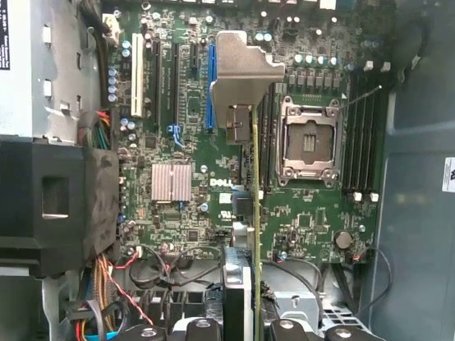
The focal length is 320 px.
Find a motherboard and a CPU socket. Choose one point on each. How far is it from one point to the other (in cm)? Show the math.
Motherboard: pixel (186, 168), depth ≈ 36.7 cm
CPU socket: pixel (309, 135), depth ≈ 37.2 cm
Gap in the image plane ≈ 14.5 cm
Depth gap = 37.2 − 36.7 = 0.5 cm
Total distance = √(gap in the image plane² + depth gap²) = √(14.5² + 0.5²) = 14.5 cm
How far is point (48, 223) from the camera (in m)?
0.234
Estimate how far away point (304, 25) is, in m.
0.359
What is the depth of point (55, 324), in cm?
25.9
